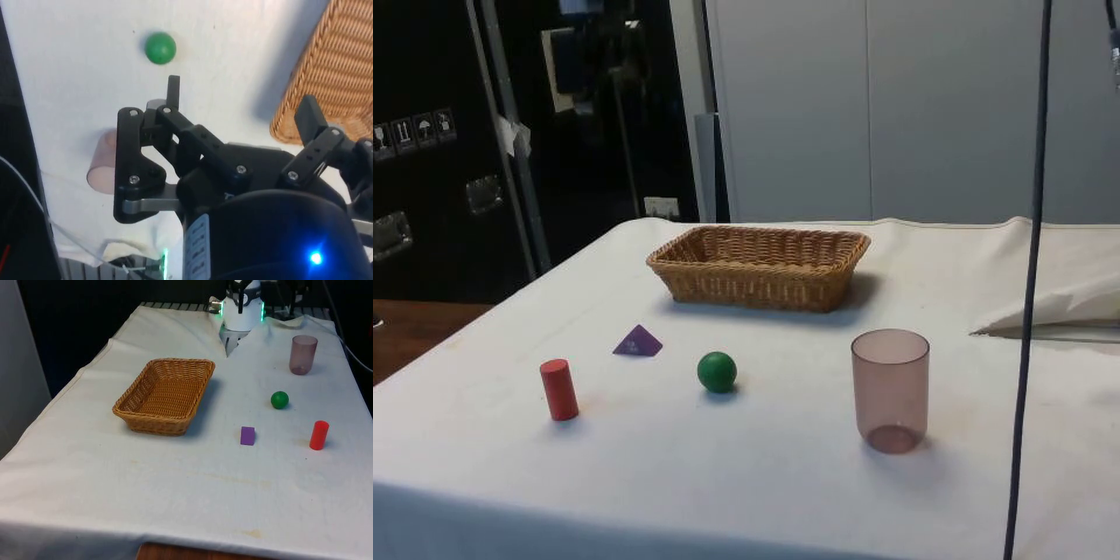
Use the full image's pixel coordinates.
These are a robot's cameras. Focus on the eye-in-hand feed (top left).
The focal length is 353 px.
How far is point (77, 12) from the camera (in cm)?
48.7
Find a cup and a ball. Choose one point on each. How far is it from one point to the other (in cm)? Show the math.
Cup: at (103, 162), depth ≈ 55.3 cm
Ball: at (160, 48), depth ≈ 47.8 cm
Gap in the image plane ≈ 18.4 cm
Depth gap = 55.3 - 47.8 = 7.5 cm
Total distance = √(gap in the image plane² + depth gap²) = √(18.4² + 7.5²) = 19.9 cm
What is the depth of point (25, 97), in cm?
58.4
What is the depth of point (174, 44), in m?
0.494
